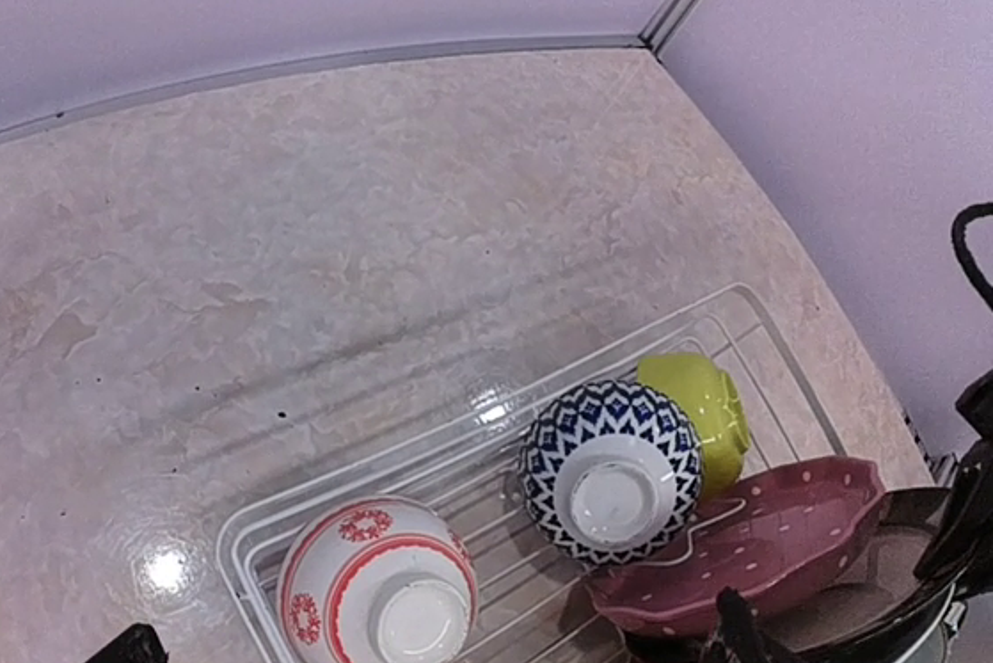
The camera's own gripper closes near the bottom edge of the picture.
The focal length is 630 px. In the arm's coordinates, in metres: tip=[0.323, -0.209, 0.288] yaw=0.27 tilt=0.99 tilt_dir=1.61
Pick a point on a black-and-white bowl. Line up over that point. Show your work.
Black-and-white bowl: at (611, 470)
Where the gripper would land: (284, 658)
Offset right in the picture ~ 0.157 m
Offset up in the picture ~ 0.094 m
Picture right, in the arm's axes = (cos(yaw), sin(yaw)) = (cos(0.27), sin(0.27)) = (0.964, 0.267)
Picture up, in the arm's axes = (-sin(yaw), cos(yaw)) = (-0.267, 0.964)
Move = offset right * picture right + offset up * picture up = 0.157 * (0.964, 0.267) + 0.094 * (-0.267, 0.964) = (0.126, 0.133) m
New position = tip + move = (0.323, -0.209) + (0.126, 0.133) = (0.449, -0.076) m
Length of the move = sqrt(0.126**2 + 0.133**2) = 0.183 m
Lined up before the move (within 0.02 m)? 0.183 >= 0.02, so no
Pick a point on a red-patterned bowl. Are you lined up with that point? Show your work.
Red-patterned bowl: at (381, 594)
Where the gripper would land: (284, 658)
Offset right in the picture ~ 0.037 m
Offset up in the picture ~ 0.032 m
Picture right, in the arm's axes = (cos(yaw), sin(yaw)) = (cos(0.27), sin(0.27)) = (0.964, 0.267)
Picture up, in the arm's axes = (-sin(yaw), cos(yaw)) = (-0.267, 0.964)
Move = offset right * picture right + offset up * picture up = 0.037 * (0.964, 0.267) + 0.032 * (-0.267, 0.964) = (0.027, 0.041) m
New position = tip + move = (0.323, -0.209) + (0.027, 0.041) = (0.350, -0.168) m
Length of the move = sqrt(0.027**2 + 0.041**2) = 0.049 m
Lined up (within 0.02 m)? 0.049 >= 0.02, so no
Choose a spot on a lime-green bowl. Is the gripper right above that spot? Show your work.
Lime-green bowl: at (695, 406)
Where the gripper would land: (284, 658)
Offset right in the picture ~ 0.233 m
Offset up in the picture ~ 0.139 m
Picture right, in the arm's axes = (cos(yaw), sin(yaw)) = (cos(0.27), sin(0.27)) = (0.964, 0.267)
Picture up, in the arm's axes = (-sin(yaw), cos(yaw)) = (-0.267, 0.964)
Move = offset right * picture right + offset up * picture up = 0.233 * (0.964, 0.267) + 0.139 * (-0.267, 0.964) = (0.187, 0.196) m
New position = tip + move = (0.323, -0.209) + (0.187, 0.196) = (0.510, -0.013) m
Length of the move = sqrt(0.187**2 + 0.196**2) = 0.271 m
Lined up (within 0.02 m)? 0.271 >= 0.02, so no
